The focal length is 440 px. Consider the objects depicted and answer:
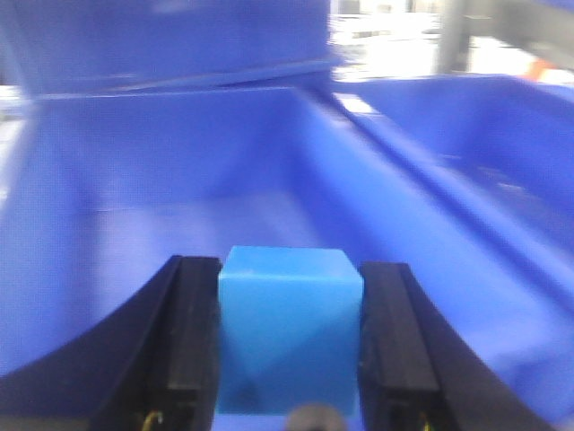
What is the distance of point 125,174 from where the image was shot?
571 mm

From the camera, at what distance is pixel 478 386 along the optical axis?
0.071 m

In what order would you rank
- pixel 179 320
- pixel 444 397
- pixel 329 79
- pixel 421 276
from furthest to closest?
pixel 329 79 > pixel 421 276 > pixel 179 320 > pixel 444 397

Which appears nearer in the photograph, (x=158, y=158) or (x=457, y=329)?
(x=457, y=329)

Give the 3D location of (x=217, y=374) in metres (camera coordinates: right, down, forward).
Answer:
(-0.013, 0.040, 0.101)

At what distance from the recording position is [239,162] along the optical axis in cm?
61.2

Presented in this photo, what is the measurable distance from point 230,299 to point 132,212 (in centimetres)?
51.0

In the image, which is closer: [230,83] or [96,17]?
[96,17]

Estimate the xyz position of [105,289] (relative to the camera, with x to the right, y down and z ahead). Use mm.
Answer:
(-184, 101, 483)

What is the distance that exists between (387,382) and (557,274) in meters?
0.259

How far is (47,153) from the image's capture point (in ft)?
1.620

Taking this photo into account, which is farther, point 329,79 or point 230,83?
point 329,79

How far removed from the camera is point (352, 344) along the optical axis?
4.13 inches

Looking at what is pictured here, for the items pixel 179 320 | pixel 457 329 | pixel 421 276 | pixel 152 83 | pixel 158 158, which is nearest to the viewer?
pixel 179 320

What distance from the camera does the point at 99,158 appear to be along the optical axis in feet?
1.841

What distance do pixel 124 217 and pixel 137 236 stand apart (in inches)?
1.46

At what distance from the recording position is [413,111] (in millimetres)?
716

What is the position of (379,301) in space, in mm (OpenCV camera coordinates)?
(23, 23, 96)

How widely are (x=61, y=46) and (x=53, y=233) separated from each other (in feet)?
0.844

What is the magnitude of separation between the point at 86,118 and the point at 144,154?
0.077 m

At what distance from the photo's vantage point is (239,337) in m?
0.105

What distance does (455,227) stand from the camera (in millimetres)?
323

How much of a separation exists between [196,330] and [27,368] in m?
0.030
